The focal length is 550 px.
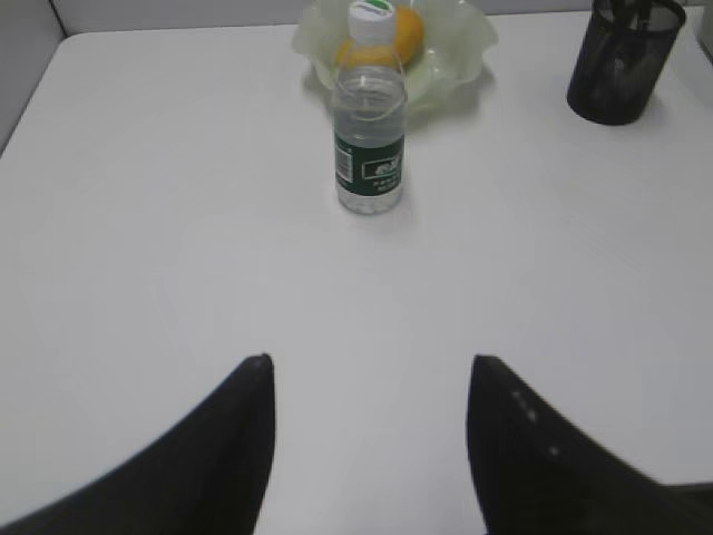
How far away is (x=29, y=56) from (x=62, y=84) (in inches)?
1.65

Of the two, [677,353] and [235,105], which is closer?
[677,353]

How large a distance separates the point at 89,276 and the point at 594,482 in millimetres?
443

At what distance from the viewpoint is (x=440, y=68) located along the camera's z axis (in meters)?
0.62

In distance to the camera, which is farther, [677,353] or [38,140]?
[38,140]

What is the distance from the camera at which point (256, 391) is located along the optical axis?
4.02 inches

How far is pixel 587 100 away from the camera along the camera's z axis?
55.4cm

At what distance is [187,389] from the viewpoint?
0.38 metres

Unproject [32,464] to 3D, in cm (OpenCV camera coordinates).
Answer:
(-20.4, 13.6, 34.7)

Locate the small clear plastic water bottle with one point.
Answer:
(368,117)

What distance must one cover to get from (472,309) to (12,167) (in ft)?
1.46

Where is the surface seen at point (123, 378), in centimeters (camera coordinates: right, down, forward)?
(-16.3, 9.1, 38.5)

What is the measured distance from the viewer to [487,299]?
426 millimetres

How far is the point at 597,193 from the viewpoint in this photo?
1.636ft

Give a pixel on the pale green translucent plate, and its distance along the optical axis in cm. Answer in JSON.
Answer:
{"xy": [462, 46], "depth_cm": 59.8}

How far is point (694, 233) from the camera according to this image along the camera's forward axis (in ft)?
1.53

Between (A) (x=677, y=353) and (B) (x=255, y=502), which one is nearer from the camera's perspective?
(B) (x=255, y=502)

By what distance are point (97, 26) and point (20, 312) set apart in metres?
0.41

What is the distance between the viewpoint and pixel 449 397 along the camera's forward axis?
0.38m
